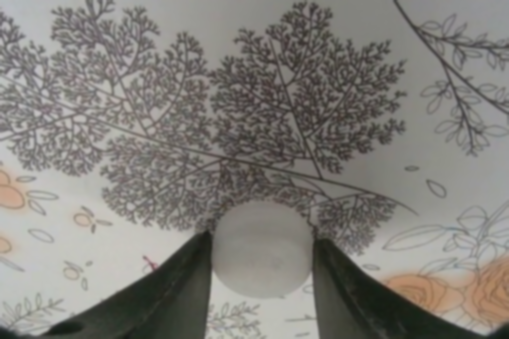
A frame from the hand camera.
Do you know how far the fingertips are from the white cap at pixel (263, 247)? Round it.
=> approx. 0.01 meters
